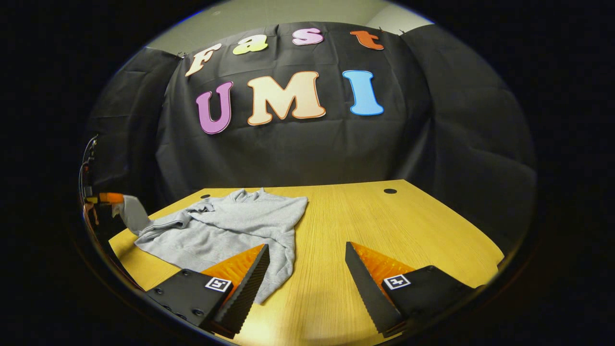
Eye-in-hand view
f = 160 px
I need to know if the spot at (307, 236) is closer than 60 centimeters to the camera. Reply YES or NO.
YES
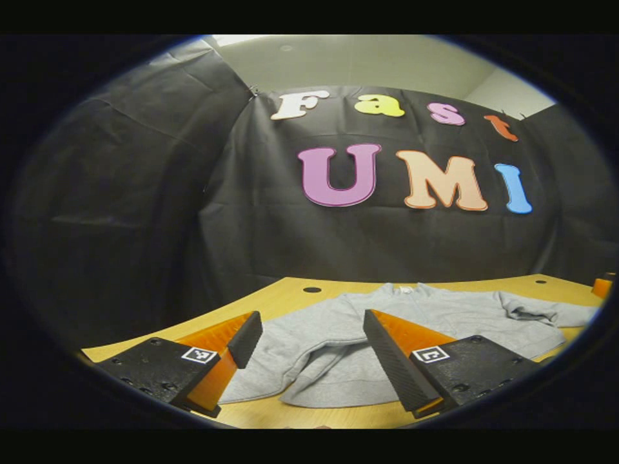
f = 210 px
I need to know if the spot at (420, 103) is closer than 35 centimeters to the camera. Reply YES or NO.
NO
